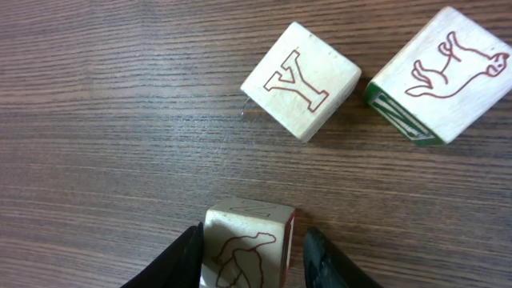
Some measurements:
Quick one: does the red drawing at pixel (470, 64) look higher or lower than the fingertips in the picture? Higher.
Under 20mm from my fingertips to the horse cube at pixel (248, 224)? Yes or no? Yes.
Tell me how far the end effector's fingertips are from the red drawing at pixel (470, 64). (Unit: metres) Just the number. 0.088
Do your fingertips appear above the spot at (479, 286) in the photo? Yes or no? Yes.
